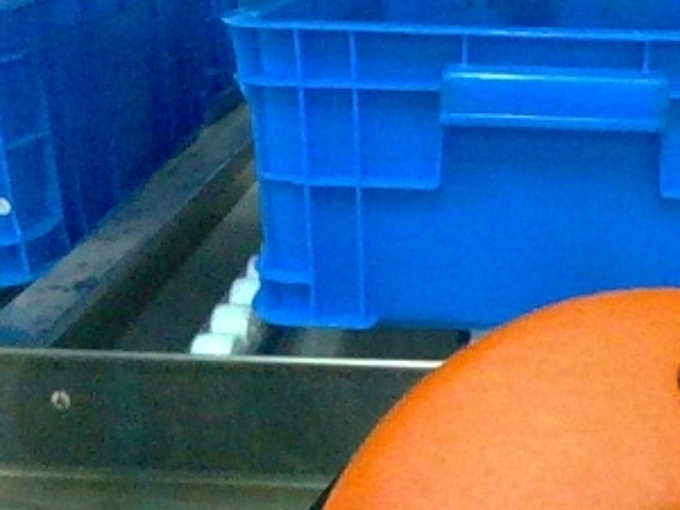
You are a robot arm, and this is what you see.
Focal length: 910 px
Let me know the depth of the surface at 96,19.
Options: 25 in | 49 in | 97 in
25 in
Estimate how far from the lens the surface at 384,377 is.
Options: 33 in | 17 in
17 in
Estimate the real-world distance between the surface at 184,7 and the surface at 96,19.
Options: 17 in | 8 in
8 in
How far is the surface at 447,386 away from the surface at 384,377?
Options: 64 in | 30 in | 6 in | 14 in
14 in
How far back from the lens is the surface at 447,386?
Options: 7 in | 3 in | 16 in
3 in
